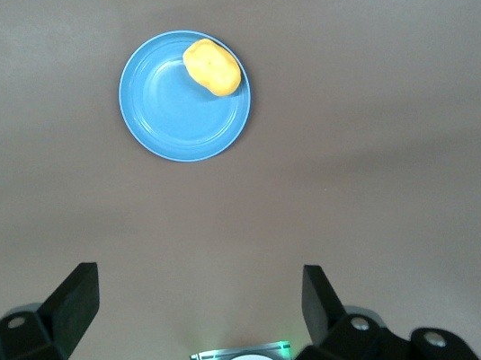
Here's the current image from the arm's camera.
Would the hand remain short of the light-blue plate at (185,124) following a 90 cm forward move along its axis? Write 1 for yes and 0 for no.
0
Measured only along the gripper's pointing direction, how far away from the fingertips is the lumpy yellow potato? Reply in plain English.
That'd be 34.0 cm.
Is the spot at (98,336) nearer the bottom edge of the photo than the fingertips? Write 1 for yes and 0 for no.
1.
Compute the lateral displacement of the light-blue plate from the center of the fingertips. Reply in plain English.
5.2 cm left.
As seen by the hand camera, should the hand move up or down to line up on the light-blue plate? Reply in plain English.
The answer is up.
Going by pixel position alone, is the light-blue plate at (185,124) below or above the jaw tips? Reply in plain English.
The light-blue plate at (185,124) appears above the jaw tips in the photo.
